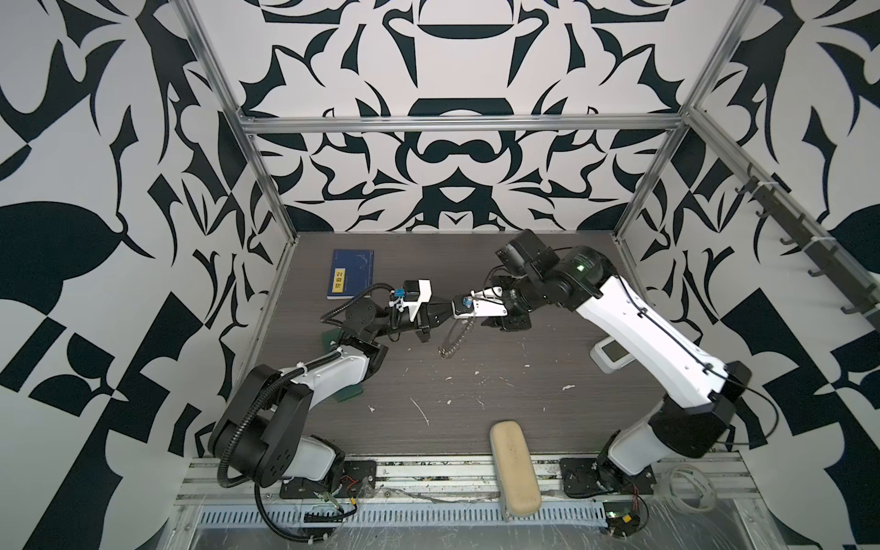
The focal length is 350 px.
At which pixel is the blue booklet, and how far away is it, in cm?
(351, 273), 110.3 cm
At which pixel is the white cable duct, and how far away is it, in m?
(572, 513), 0.718 m
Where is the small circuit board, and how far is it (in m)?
(620, 516), 0.723 m
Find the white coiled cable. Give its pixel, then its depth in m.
(709, 496), 0.705 m
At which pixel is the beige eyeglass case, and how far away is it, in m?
(519, 491), 0.711 m
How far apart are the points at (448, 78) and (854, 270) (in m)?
0.862
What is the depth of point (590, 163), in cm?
106.9
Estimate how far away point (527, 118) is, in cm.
96.6
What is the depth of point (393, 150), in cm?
102.8
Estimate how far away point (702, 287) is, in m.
0.889
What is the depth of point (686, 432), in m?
0.442
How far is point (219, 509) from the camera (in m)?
0.715
